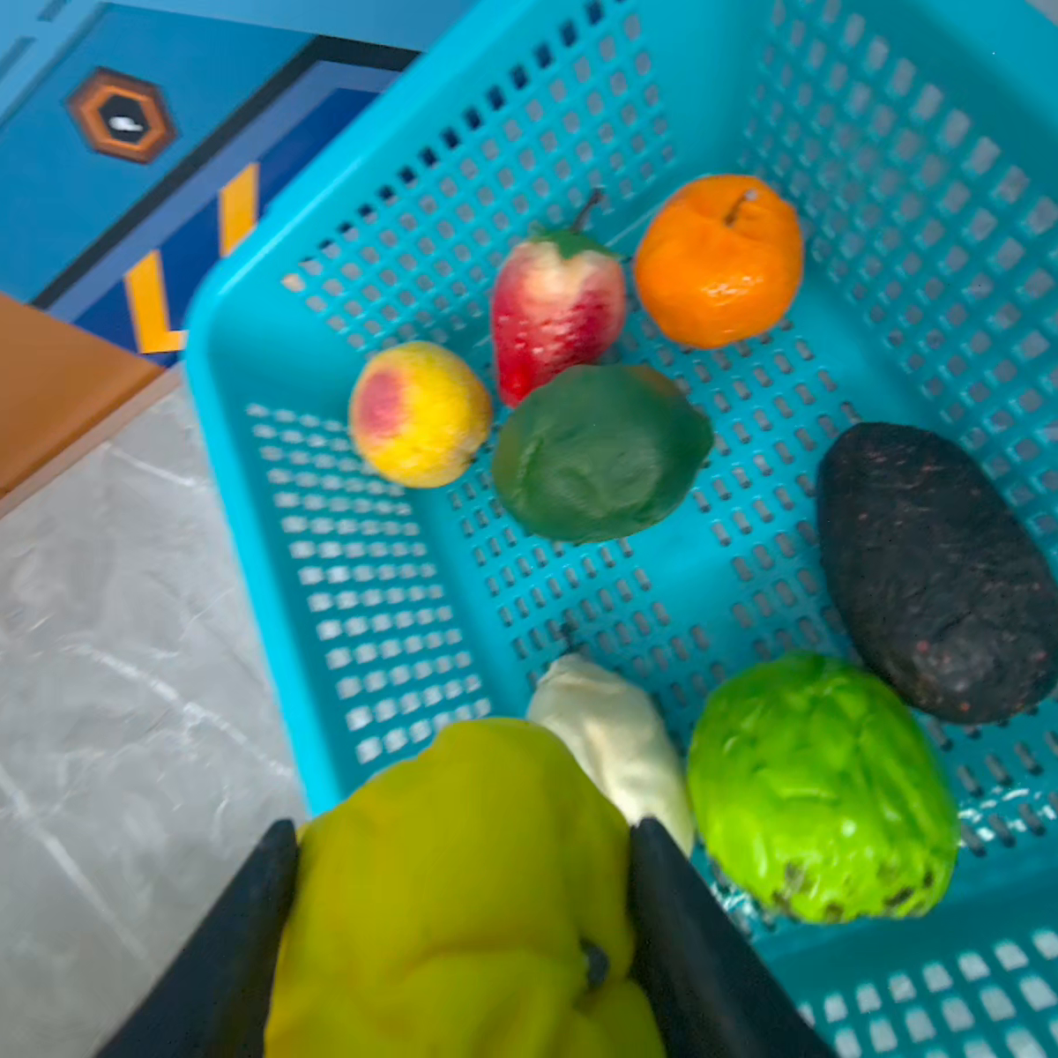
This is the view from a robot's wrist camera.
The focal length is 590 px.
Operator: If you stood where the camera is, facing the same way, which way, right or left, would you turn your head to look straight at the orange fruit at (x=720, y=258)?
a: right
b: left
Robot: a
Operator: For someone opposite the camera, to bring the orange fruit at (x=720, y=258) closer to the yellow fruit at (x=420, y=409), should I say move it to your left or right?
a: right
b: left
Robot: a
